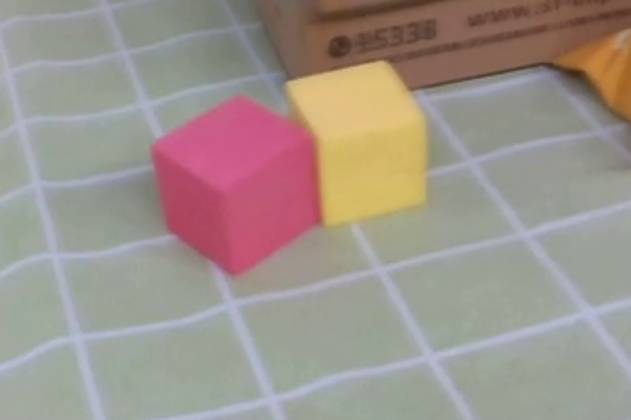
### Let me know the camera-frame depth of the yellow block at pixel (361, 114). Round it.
38 centimetres

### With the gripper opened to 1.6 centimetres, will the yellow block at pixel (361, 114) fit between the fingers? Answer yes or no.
no

